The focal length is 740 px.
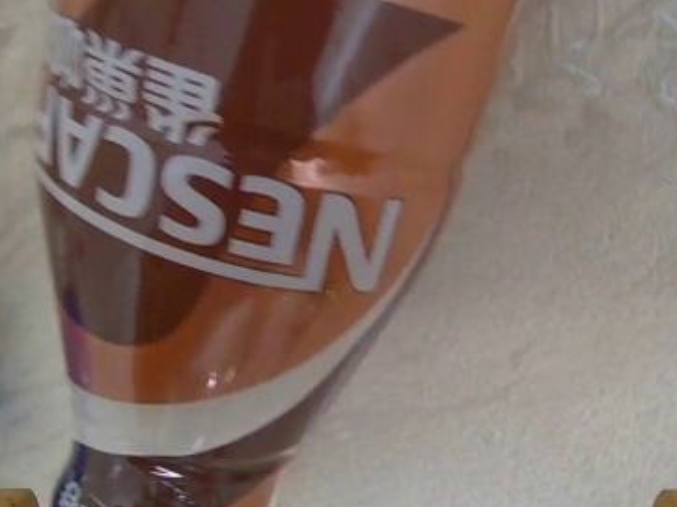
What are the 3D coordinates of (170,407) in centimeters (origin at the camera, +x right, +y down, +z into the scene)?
(-2.1, 1.9, 9.3)

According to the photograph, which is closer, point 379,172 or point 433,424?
point 379,172

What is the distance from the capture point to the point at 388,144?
0.258 ft

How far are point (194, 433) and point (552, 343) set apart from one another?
6.6 cm

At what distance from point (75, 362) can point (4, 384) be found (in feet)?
0.221

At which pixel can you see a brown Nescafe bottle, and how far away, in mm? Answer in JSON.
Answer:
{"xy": [250, 172], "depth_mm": 76}

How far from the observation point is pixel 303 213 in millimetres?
79

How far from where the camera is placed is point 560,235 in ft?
0.413

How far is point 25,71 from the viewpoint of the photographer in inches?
5.64

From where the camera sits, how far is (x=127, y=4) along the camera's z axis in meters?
0.074

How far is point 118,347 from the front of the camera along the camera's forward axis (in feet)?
0.293

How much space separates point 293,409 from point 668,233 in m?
0.070

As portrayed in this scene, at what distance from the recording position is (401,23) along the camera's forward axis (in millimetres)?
73

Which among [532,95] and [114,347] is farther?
[532,95]

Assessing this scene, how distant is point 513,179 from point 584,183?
0.039ft

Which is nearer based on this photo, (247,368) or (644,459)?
(247,368)

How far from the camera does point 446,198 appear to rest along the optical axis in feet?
0.299

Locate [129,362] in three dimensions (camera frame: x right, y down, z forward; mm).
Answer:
(-26, 13, 90)
